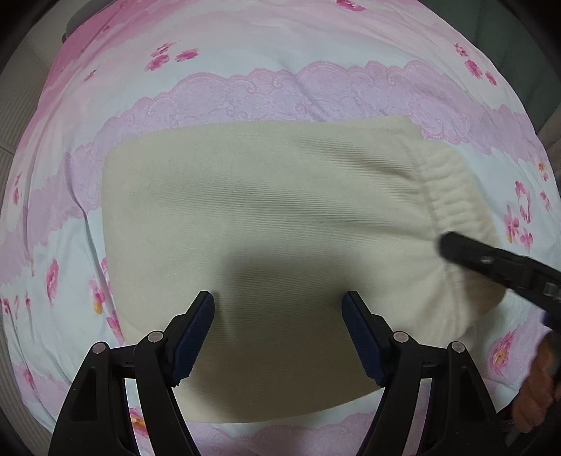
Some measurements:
1. How far is pixel (x=315, y=269) from me, looking through this camera?
0.134 m
2. How far is pixel (x=229, y=120) from me, looking through this camera?
0.188 m
3. How far is pixel (x=294, y=77) from me, looking through this camera?
0.193 m
4. How far is pixel (x=269, y=298) from me, looking through this camera?
0.131 m
5. How far is pixel (x=148, y=174) from me, looking through this camera?
0.127 m
